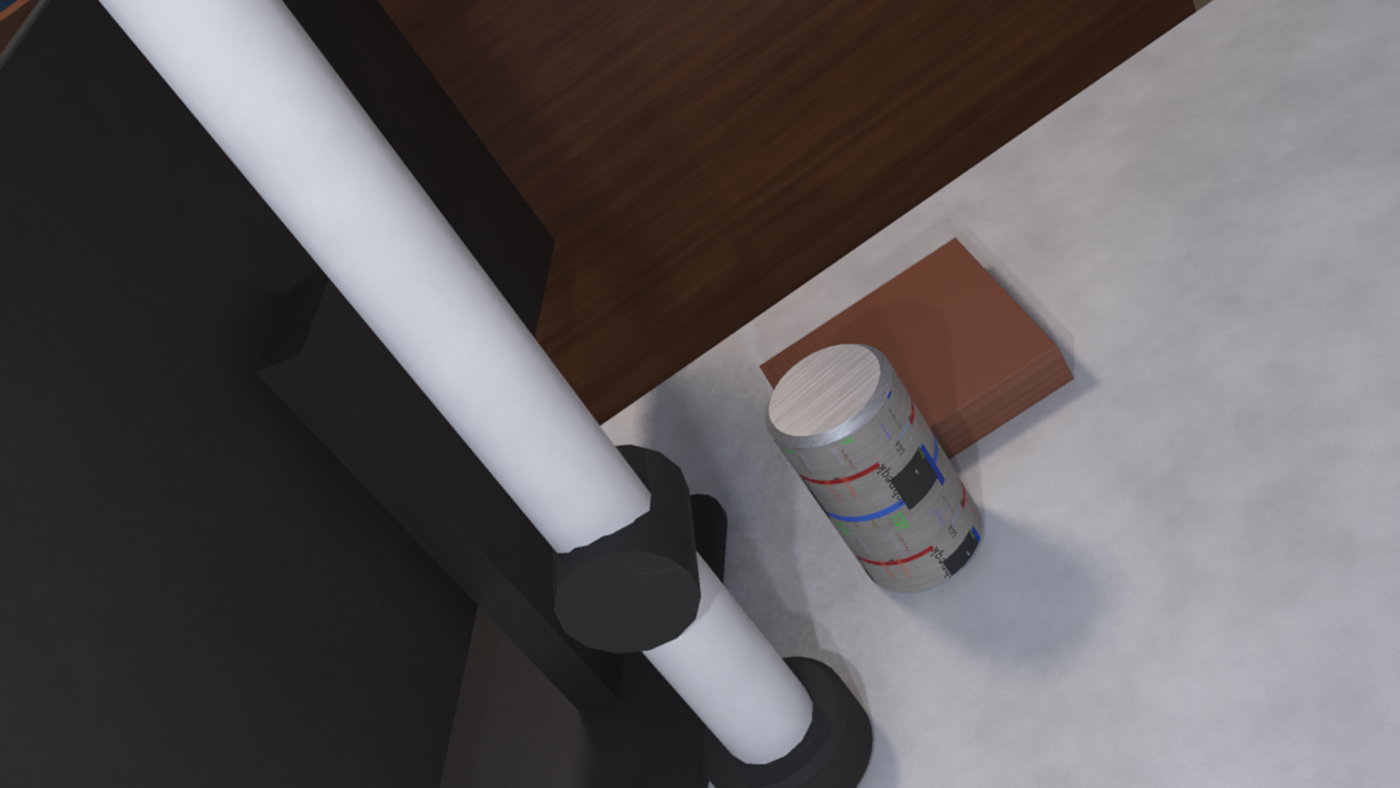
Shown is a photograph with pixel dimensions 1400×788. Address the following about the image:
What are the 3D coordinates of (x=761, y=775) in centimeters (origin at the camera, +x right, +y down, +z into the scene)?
(2.8, 17.4, 72.5)

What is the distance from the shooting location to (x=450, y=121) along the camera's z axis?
935mm

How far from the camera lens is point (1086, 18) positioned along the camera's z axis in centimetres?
123.6

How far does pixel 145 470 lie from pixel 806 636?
0.35 m

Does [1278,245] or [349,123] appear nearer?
[349,123]

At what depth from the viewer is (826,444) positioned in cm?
72.9

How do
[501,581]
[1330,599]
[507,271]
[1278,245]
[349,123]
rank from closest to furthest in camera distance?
1. [349,123]
2. [1330,599]
3. [501,581]
4. [1278,245]
5. [507,271]

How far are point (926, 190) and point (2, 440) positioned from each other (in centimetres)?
84.8

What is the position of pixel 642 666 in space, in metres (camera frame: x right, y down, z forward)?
(-0.031, 0.145, 0.848)

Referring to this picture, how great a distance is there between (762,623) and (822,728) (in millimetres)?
121

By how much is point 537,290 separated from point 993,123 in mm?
465

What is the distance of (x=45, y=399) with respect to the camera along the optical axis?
0.58 metres

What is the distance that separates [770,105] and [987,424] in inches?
16.59

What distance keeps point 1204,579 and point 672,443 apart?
364mm

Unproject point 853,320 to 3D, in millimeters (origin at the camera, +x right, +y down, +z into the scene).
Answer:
(90, -43, 934)

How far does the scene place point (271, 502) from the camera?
2.220 ft

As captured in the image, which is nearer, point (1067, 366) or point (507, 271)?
point (1067, 366)

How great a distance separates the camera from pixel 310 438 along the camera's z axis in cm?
71.6

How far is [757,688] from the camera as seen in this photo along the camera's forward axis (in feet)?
2.30

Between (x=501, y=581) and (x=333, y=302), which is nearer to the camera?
(x=333, y=302)

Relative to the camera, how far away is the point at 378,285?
0.55 m

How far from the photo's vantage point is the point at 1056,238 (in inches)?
36.91

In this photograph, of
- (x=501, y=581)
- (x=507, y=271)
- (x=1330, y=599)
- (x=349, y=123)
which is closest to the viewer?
(x=349, y=123)
